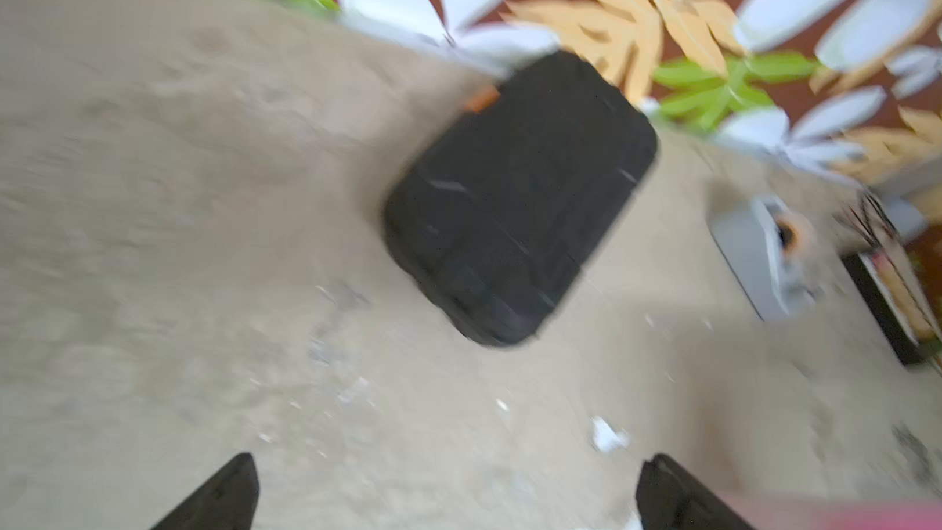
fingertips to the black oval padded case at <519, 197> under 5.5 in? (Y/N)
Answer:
N
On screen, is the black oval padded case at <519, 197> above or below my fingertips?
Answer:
above
